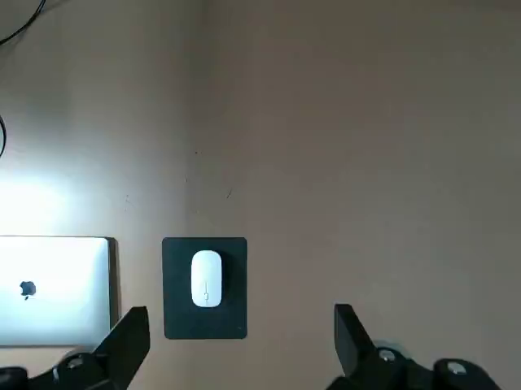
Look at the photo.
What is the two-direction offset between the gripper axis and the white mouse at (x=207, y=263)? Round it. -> Left: 9 centimetres; down: 12 centimetres
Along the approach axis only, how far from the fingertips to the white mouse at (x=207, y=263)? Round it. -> Roughly 41 centimetres
